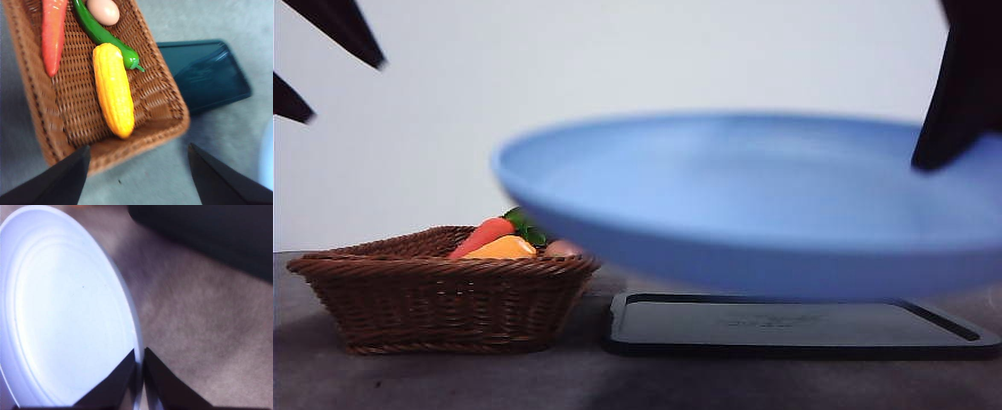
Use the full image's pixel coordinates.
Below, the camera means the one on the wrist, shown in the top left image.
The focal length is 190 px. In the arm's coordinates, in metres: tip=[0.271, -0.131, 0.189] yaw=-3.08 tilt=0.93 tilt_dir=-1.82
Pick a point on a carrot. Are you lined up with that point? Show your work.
Carrot: pixel (53, 34)
Spot straight below the gripper: (94, 182)
Error right in the image ≈ -0.086 m
Error up in the image ≈ 0.182 m
Image right, in the arm's axes = (cos(yaw), sin(yaw)) = (cos(-3.08), sin(-3.08)) = (-0.998, -0.062)
Image up, in the arm's axes = (-sin(yaw), cos(yaw)) = (0.062, -0.998)
Move = error right * image right + error up * image up = -0.086 * (-0.998, -0.062) + 0.182 * (0.062, -0.998) = (0.097, -0.176) m
Target = tip + move = (0.271, -0.131) + (0.097, -0.176) = (0.368, -0.307) m
Distance to move = sqrt(0.097^2 + (-0.176)^2) = 0.201 m
Lined up (within 0.02 m)? 0.201 >= 0.02, so no
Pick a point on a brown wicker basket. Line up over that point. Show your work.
Brown wicker basket: pixel (170, 124)
Spot straight below the gripper: (94, 182)
Error right in the image ≈ 0.092 m
Error up in the image ≈ 0.075 m
Image right, in the arm's axes = (cos(yaw), sin(yaw)) = (cos(-3.08), sin(-3.08)) = (-0.998, -0.062)
Image up, in the arm's axes = (-sin(yaw), cos(yaw)) = (0.062, -0.998)
Move = error right * image right + error up * image up = 0.092 * (-0.998, -0.062) + 0.075 * (0.062, -0.998) = (-0.087, -0.081) m
Target = tip + move = (0.271, -0.131) + (-0.087, -0.081) = (0.184, -0.212) m
Distance to move = sqrt((-0.087)^2 + (-0.081)^2) = 0.119 m
Lined up already (within 0.02 m)? 0.119 >= 0.02, so no
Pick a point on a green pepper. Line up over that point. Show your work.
Green pepper: pixel (107, 36)
Spot straight below the gripper: (94, 182)
Error right in the image ≈ -0.012 m (measured in the arm's xy plane; from this camera angle, the point appears right of the landing spot)
Error up in the image ≈ 0.216 m
Image right, in the arm's axes = (cos(yaw), sin(yaw)) = (cos(-3.08), sin(-3.08)) = (-0.998, -0.062)
Image up, in the arm's axes = (-sin(yaw), cos(yaw)) = (0.062, -0.998)
Move = error right * image right + error up * image up = -0.012 * (-0.998, -0.062) + 0.216 * (0.062, -0.998) = (0.025, -0.215) m
Target = tip + move = (0.271, -0.131) + (0.025, -0.215) = (0.296, -0.346) m
Distance to move = sqrt(0.025^2 + (-0.215)^2) = 0.216 m
Lined up already (within 0.02 m)? 0.216 >= 0.02, so no
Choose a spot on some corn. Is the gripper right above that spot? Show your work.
Corn: pixel (113, 89)
Spot straight below the gripper: (94, 182)
Error right in the image ≈ 0.002 m
Error up in the image ≈ 0.108 m
Image right, in the arm's axes = (cos(yaw), sin(yaw)) = (cos(-3.08), sin(-3.08)) = (-0.998, -0.062)
Image up, in the arm's axes = (-sin(yaw), cos(yaw)) = (0.062, -0.998)
Move = error right * image right + error up * image up = 0.002 * (-0.998, -0.062) + 0.108 * (0.062, -0.998) = (0.005, -0.108) m
Target = tip + move = (0.271, -0.131) + (0.005, -0.108) = (0.276, -0.239) m
Distance to move = sqrt(0.005^2 + (-0.108)^2) = 0.108 m
Lined up (within 0.02 m)? 0.108 >= 0.02, so no
